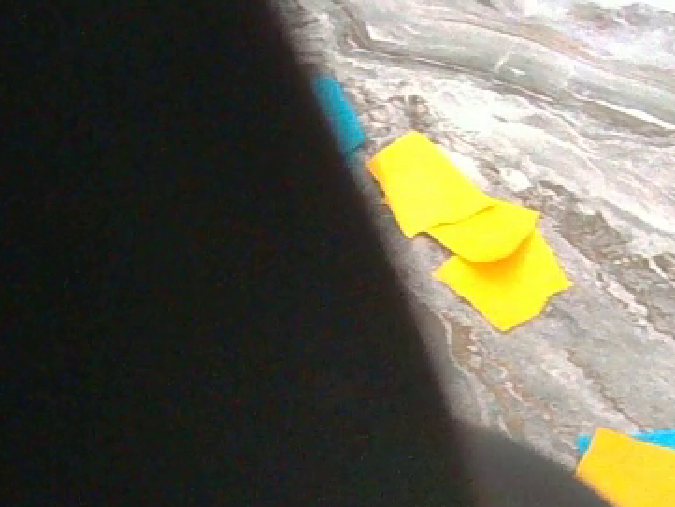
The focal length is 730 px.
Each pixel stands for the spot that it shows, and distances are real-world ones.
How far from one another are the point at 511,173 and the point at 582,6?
16.5cm

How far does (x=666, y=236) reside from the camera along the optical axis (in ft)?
1.184

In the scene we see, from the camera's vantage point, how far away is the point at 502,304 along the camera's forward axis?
33.4cm

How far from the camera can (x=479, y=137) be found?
403 millimetres

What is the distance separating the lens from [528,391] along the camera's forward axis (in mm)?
307

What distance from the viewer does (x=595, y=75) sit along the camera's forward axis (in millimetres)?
437

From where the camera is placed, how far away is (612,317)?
33.1cm

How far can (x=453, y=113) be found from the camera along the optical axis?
0.414 meters

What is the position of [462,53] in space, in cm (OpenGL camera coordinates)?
(7.6, 12.1, -44.7)

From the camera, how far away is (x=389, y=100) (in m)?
0.420

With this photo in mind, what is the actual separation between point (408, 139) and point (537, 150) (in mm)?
70

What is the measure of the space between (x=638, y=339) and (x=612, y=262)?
1.71 inches

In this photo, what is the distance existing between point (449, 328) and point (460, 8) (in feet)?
0.800

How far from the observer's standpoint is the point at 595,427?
11.70 inches

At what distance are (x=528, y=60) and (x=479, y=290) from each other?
17.8 centimetres

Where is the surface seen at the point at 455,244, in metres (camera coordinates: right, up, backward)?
(0.057, 0.004, -0.355)

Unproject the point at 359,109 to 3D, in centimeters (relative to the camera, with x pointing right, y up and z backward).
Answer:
(1.3, 8.0, -41.5)
